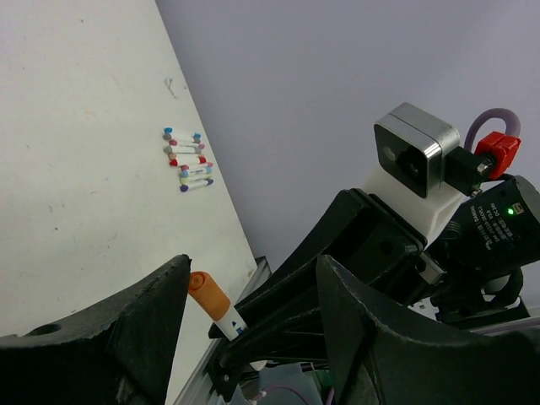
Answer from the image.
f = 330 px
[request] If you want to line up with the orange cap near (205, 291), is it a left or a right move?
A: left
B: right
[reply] A
